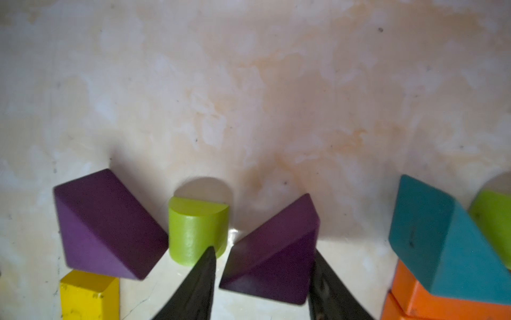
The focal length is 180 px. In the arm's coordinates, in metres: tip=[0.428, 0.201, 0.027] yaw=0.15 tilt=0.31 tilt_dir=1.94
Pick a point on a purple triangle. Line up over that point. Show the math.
Purple triangle: pixel (270, 261)
Going straight down, the gripper lands at: (256, 260)
Error right in the image ≈ 0.007 m
Error up in the image ≈ 0.011 m
Image right, in the arm's axes = (cos(yaw), sin(yaw)) = (cos(0.15), sin(0.15)) = (0.989, 0.149)
Image up, in the arm's axes = (-sin(yaw), cos(yaw)) = (-0.149, 0.989)
Move = error right × image right + error up × image up = 0.007 × (0.989, 0.149) + 0.011 × (-0.149, 0.989) = (0.005, 0.012) m
Target = tip + move = (0.428, 0.201) + (0.005, 0.012) = (0.433, 0.213) m
Distance to move = √(0.005² + 0.012²) = 0.013 m
Lined up already (within 0.02 m)? 0.013 < 0.02, so yes
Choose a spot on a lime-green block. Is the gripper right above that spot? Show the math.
Lime-green block: pixel (197, 219)
Going straight down, the gripper lands at: (256, 260)
Error right in the image ≈ -0.031 m
Error up in the image ≈ 0.021 m
Image right, in the arm's axes = (cos(yaw), sin(yaw)) = (cos(0.15), sin(0.15)) = (0.989, 0.149)
Image up, in the arm's axes = (-sin(yaw), cos(yaw)) = (-0.149, 0.989)
Move = error right × image right + error up × image up = -0.031 × (0.989, 0.149) + 0.021 × (-0.149, 0.989) = (-0.034, 0.016) m
Target = tip + move = (0.428, 0.201) + (-0.034, 0.016) = (0.394, 0.217) m
Distance to move = √((-0.034)² + 0.016²) = 0.038 m
Lined up (within 0.02 m)? 0.038 ≥ 0.02, so no
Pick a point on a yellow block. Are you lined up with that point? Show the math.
Yellow block: pixel (89, 291)
Going straight down, the gripper lands at: (256, 260)
Error right in the image ≈ -0.107 m
Error up in the image ≈ -0.031 m
Image right, in the arm's axes = (cos(yaw), sin(yaw)) = (cos(0.15), sin(0.15)) = (0.989, 0.149)
Image up, in the arm's axes = (-sin(yaw), cos(yaw)) = (-0.149, 0.989)
Move = error right × image right + error up × image up = -0.107 × (0.989, 0.149) + (-0.031) × (-0.149, 0.989) = (-0.101, -0.047) m
Target = tip + move = (0.428, 0.201) + (-0.101, -0.047) = (0.327, 0.154) m
Distance to move = √((-0.101)² + (-0.047)²) = 0.111 m
Lined up (within 0.02 m)? 0.111 ≥ 0.02, so no
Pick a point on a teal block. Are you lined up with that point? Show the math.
Teal block: pixel (439, 243)
Going straight down, the gripper lands at: (256, 260)
Error right in the image ≈ 0.076 m
Error up in the image ≈ 0.022 m
Image right, in the arm's axes = (cos(yaw), sin(yaw)) = (cos(0.15), sin(0.15)) = (0.989, 0.149)
Image up, in the arm's axes = (-sin(yaw), cos(yaw)) = (-0.149, 0.989)
Move = error right × image right + error up × image up = 0.076 × (0.989, 0.149) + 0.022 × (-0.149, 0.989) = (0.072, 0.033) m
Target = tip + move = (0.428, 0.201) + (0.072, 0.033) = (0.500, 0.234) m
Distance to move = √(0.072² + 0.033²) = 0.079 m
Lined up (within 0.02 m)? 0.079 ≥ 0.02, so no
